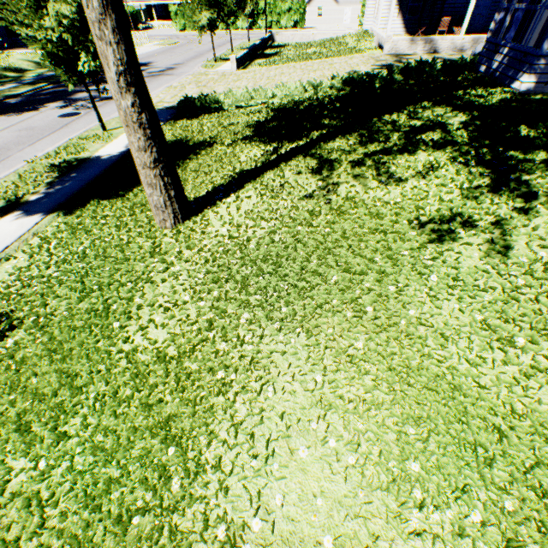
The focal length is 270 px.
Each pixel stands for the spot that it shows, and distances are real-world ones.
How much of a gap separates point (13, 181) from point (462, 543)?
1279 centimetres

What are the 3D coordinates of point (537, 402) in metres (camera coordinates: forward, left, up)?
(2.74, -2.63, -1.28)

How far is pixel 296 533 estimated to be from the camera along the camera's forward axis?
2.33 meters

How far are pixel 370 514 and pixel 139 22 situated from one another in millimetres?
79129

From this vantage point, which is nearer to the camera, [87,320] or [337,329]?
[337,329]

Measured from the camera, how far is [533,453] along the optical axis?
2.44 m

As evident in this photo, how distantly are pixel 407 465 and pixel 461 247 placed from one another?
133 inches

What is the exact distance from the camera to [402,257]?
14.1ft

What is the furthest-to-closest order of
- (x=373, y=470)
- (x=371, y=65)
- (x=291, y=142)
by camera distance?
(x=371, y=65) → (x=291, y=142) → (x=373, y=470)

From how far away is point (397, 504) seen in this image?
2.36 m

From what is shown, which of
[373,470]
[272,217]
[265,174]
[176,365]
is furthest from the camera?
[265,174]

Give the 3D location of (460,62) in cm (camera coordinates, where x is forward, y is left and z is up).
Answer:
(1210, -823, 932)

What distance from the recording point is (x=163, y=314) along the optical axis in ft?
14.2

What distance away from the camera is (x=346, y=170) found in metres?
6.60

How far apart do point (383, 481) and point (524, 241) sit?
13.9ft

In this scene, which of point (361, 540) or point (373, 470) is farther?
point (373, 470)

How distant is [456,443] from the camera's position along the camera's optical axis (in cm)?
258

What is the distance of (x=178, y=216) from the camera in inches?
236

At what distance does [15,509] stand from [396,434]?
12.6ft

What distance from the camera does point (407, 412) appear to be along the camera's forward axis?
2.79 metres

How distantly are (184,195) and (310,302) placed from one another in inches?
150

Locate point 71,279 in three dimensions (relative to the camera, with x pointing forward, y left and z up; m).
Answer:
(5.25, 3.88, -0.11)

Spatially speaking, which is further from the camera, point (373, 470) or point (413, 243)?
point (413, 243)
